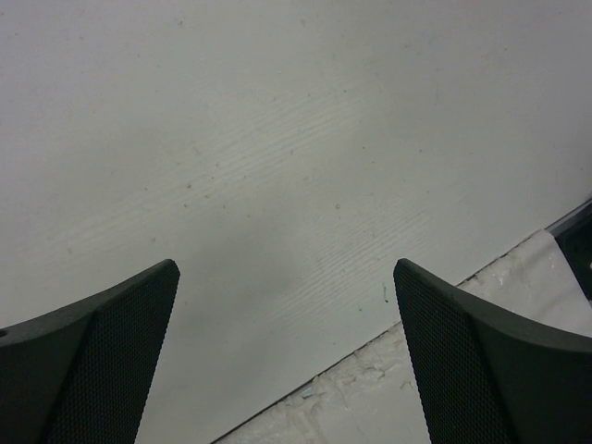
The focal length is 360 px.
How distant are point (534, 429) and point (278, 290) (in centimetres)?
23.8

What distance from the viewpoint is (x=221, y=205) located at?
0.291 m

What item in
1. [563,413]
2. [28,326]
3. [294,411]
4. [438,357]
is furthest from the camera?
[294,411]

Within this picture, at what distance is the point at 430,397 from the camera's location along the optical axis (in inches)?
4.36

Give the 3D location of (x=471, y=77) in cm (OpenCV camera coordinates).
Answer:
(15.7, -13.7, 33.1)

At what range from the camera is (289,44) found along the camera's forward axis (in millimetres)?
304

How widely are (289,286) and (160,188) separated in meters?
0.129

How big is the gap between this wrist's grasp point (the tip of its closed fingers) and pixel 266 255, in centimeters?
14.9

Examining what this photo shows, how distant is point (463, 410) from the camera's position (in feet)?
0.292

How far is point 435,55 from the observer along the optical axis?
0.326 m

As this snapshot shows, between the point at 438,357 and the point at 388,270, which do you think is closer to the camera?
the point at 438,357

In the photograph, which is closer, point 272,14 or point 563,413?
point 563,413

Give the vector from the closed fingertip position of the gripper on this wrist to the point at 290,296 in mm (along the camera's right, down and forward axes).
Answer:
(-1, 35, 149)

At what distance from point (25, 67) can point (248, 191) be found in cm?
19.1

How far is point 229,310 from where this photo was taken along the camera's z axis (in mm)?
289

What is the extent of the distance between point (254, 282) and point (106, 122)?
171mm

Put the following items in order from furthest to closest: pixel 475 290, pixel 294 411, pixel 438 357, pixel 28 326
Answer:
pixel 475 290
pixel 294 411
pixel 438 357
pixel 28 326

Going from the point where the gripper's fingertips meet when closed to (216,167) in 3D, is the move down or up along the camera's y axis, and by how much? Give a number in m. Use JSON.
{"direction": "up", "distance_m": 0.070}

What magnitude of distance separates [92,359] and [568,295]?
15.34 inches

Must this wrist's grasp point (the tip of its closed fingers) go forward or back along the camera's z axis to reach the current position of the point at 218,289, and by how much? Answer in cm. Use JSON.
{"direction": "forward", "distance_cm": 14.0}

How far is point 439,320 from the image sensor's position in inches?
4.06

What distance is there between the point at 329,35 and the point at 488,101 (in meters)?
0.160

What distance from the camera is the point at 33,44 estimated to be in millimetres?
272

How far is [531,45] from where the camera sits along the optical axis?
1.127 feet

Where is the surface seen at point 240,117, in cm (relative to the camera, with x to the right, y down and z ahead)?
(-5.1, -8.8, 29.6)

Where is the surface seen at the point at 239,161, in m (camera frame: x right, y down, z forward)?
(-0.051, -0.052, 0.294)

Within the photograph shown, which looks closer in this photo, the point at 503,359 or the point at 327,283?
the point at 503,359
